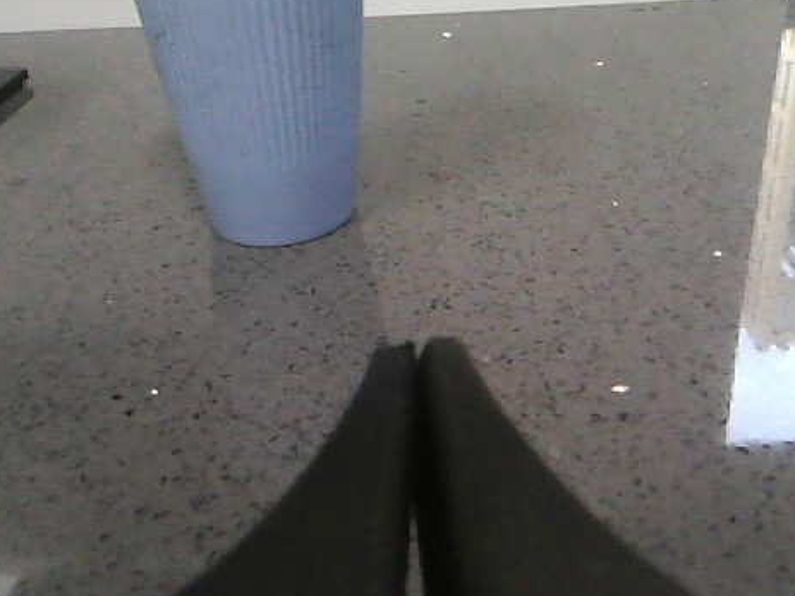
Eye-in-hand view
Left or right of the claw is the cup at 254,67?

For the cup at 254,67, it's left.

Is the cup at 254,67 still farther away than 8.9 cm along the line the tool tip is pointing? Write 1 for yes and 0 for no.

1

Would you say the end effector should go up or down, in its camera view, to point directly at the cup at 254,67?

Needs to go up.

